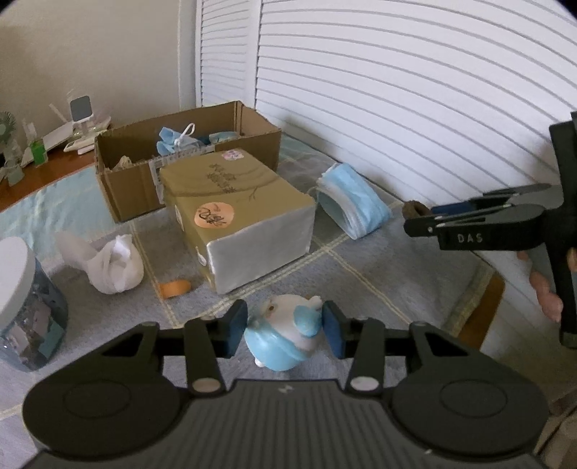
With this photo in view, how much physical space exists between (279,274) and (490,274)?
247 millimetres

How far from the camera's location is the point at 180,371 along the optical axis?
164mm

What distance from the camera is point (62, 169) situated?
1.567 ft

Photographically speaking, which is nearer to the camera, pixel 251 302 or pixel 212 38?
pixel 251 302

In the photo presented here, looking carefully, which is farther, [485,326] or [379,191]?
[379,191]

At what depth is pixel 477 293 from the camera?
0.738 feet

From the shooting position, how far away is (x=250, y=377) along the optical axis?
0.552 ft

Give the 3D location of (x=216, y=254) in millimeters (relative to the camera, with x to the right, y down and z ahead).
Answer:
(-48, 9, 182)

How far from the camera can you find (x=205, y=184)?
220mm

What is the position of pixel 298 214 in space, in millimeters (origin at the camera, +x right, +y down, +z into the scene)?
(10, -22, 211)

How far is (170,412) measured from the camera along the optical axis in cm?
4.7

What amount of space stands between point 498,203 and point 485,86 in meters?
0.133

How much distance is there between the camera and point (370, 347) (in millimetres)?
80

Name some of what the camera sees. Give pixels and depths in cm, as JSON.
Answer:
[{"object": "grey checked blanket", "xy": [378, 259], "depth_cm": 25.6}]

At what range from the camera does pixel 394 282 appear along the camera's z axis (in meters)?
0.235

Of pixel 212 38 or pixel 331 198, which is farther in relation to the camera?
pixel 212 38

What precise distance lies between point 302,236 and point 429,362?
0.573 feet

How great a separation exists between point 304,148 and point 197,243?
0.290 m
